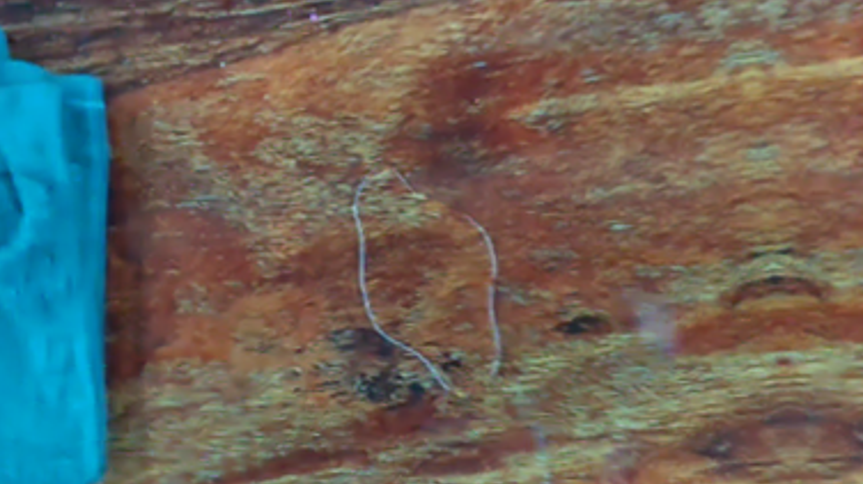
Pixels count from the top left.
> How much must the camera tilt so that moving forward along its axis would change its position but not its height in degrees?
82
